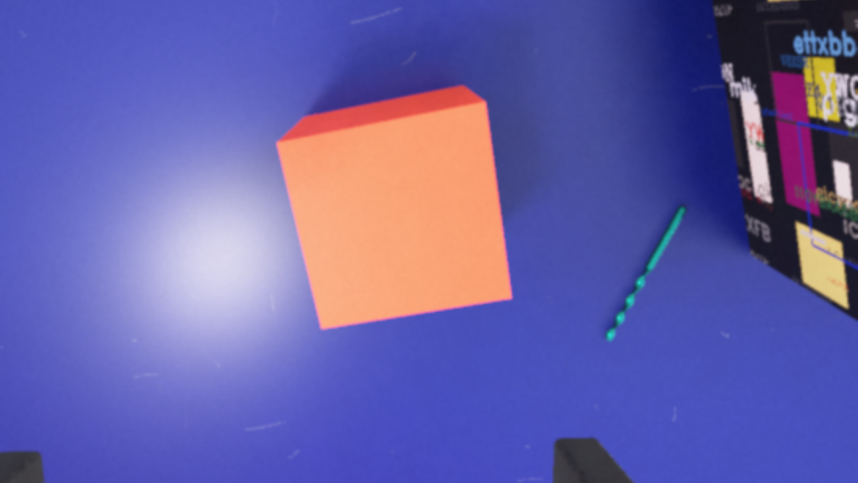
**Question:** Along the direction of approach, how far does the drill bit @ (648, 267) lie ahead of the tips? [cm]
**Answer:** 13.9 centimetres

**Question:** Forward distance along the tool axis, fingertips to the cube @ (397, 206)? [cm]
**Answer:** 8.5 centimetres

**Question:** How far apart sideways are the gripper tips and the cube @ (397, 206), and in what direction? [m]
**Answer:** 0.021 metres to the right

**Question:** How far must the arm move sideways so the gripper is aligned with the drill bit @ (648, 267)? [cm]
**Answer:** 11.8 centimetres to the right

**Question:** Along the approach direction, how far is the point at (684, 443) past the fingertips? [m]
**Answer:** 0.154 metres

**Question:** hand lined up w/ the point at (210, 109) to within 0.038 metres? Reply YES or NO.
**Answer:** NO

